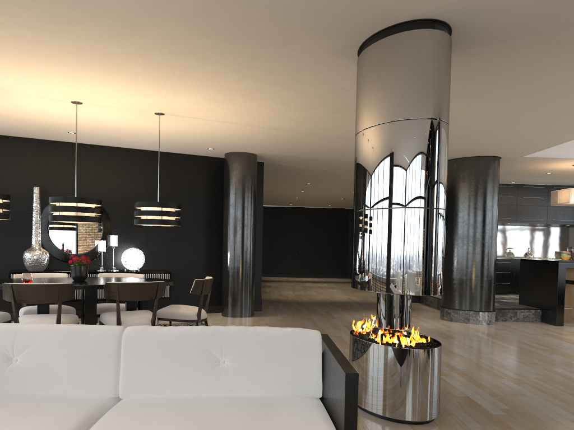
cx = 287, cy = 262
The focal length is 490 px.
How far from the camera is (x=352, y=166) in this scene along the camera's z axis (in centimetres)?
925

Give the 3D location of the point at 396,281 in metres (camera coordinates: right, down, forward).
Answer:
(0.75, 0.13, 3.39)

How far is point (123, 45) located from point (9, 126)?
3.79m

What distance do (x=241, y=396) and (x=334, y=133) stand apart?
4.99 m

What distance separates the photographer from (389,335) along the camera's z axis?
3581 mm

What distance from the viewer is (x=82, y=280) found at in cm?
548

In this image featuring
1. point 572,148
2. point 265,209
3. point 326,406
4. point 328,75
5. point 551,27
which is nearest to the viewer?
point 326,406

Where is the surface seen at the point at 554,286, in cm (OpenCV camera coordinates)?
(441, 40, 815)

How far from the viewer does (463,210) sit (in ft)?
26.8

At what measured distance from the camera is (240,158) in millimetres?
8117

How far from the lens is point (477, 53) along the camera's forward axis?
384cm

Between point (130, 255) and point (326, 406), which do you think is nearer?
point (326, 406)

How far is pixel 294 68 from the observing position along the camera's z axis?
4242mm

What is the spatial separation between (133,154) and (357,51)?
5.18 m

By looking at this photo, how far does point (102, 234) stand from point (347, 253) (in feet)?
41.4

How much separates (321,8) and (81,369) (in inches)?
102

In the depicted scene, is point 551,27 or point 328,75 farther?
point 328,75

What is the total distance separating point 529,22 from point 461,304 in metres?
5.56

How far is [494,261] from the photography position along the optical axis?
808cm

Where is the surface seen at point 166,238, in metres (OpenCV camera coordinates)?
(-2.03, -0.40, 8.31)

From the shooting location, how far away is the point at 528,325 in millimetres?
8088

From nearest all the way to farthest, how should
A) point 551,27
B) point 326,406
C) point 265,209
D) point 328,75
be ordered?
1. point 326,406
2. point 551,27
3. point 328,75
4. point 265,209

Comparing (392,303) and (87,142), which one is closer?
(392,303)
